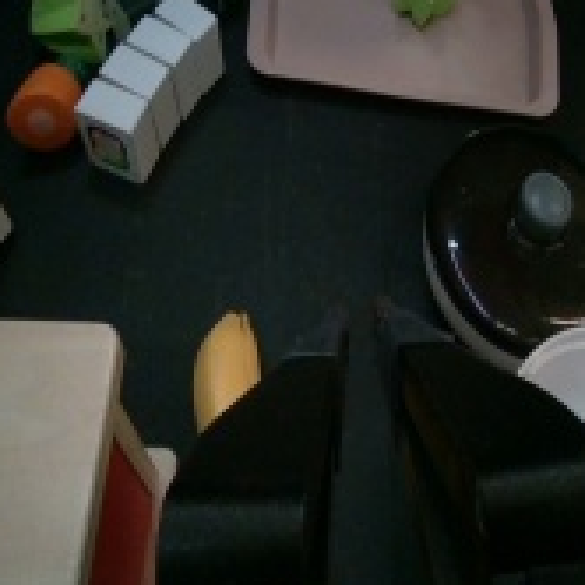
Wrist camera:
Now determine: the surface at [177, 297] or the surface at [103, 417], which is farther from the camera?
The surface at [177, 297].
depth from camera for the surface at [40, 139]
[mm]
Approx. 341 mm.
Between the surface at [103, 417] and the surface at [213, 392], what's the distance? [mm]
Approx. 93 mm.
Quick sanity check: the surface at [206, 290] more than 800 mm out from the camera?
No.
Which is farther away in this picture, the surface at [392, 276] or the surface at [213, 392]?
The surface at [392, 276].
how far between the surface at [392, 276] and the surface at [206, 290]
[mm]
Approx. 106 mm.
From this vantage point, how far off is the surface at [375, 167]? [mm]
Approx. 347 mm.
